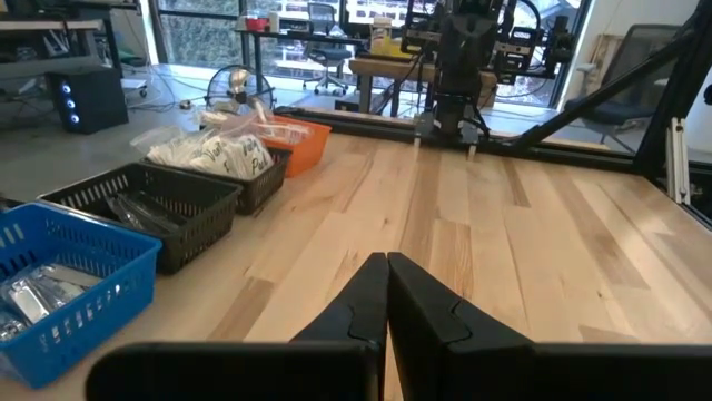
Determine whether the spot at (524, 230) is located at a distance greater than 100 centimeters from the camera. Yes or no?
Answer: No.
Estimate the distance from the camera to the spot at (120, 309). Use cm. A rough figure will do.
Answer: 27
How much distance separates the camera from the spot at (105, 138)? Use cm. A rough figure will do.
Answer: 306
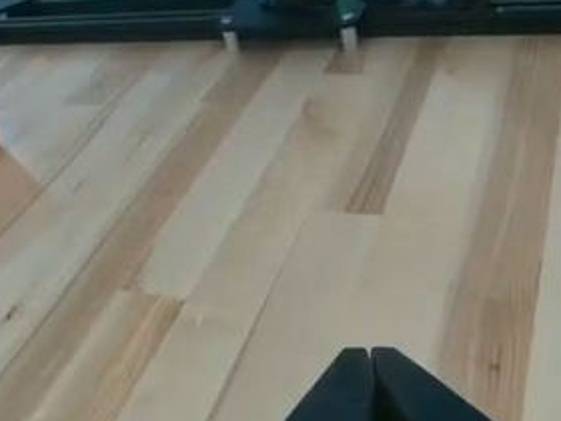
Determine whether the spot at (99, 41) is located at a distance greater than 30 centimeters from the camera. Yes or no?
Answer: Yes.
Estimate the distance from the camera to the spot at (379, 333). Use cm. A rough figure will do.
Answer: 31
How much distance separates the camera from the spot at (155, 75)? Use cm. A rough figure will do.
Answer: 58
